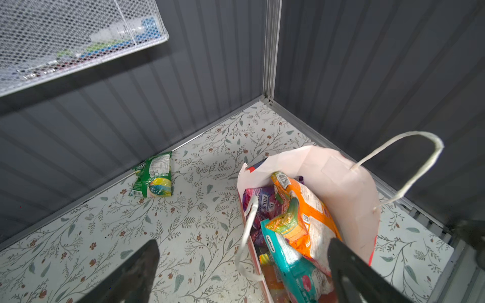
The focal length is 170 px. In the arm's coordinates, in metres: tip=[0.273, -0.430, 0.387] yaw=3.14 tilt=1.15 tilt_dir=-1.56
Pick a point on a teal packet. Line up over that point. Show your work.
Teal packet: pixel (291, 265)
Going straight down, the gripper lands at: (250, 285)
Gap right in the picture: about 0.059 m
Gap up in the picture: about 0.012 m
Picture right, in the arm's axes = (cos(yaw), sin(yaw)) = (cos(3.14), sin(3.14)) = (-1.000, 0.002)
Picture up, in the arm's axes = (-sin(yaw), cos(yaw)) = (-0.002, -1.000)
Move = gap right * picture right + gap up * picture up = 0.059 * (-1.000, 0.002) + 0.012 * (-0.002, -1.000) = (-0.059, -0.012) m
Goal = tip + move = (0.273, -0.430) + (-0.059, -0.012) = (0.214, -0.442) m
Distance to move = sqrt((-0.059)^2 + (-0.012)^2) = 0.060 m
Already lined up (within 0.02 m)? 0.060 >= 0.02, so no
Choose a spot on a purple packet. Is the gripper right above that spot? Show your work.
Purple packet: pixel (262, 202)
Going straight down, the gripper lands at: (250, 285)
Gap right in the picture: about 0.027 m
Gap up in the picture: about 0.100 m
Picture right, in the arm's axes = (cos(yaw), sin(yaw)) = (cos(3.14), sin(3.14)) = (-1.000, 0.002)
Picture up, in the arm's axes = (-sin(yaw), cos(yaw)) = (-0.002, -1.000)
Move = gap right * picture right + gap up * picture up = 0.027 * (-1.000, 0.002) + 0.100 * (-0.002, -1.000) = (-0.027, -0.100) m
Goal = tip + move = (0.273, -0.430) + (-0.027, -0.100) = (0.246, -0.530) m
Distance to move = sqrt((-0.027)^2 + (-0.100)^2) = 0.104 m
Lined up (within 0.02 m)? 0.104 >= 0.02, so no
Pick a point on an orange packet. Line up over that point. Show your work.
Orange packet: pixel (309, 217)
Going straight down, the gripper lands at: (250, 285)
Gap right in the picture: about 0.089 m
Gap up in the picture: about 0.063 m
Picture right, in the arm's axes = (cos(yaw), sin(yaw)) = (cos(3.14), sin(3.14)) = (-1.000, 0.002)
Picture up, in the arm's axes = (-sin(yaw), cos(yaw)) = (-0.002, -1.000)
Move = gap right * picture right + gap up * picture up = 0.089 * (-1.000, 0.002) + 0.063 * (-0.002, -1.000) = (-0.089, -0.063) m
Goal = tip + move = (0.273, -0.430) + (-0.089, -0.063) = (0.184, -0.493) m
Distance to move = sqrt((-0.089)^2 + (-0.063)^2) = 0.109 m
Already lined up (within 0.02 m)? 0.109 >= 0.02, so no
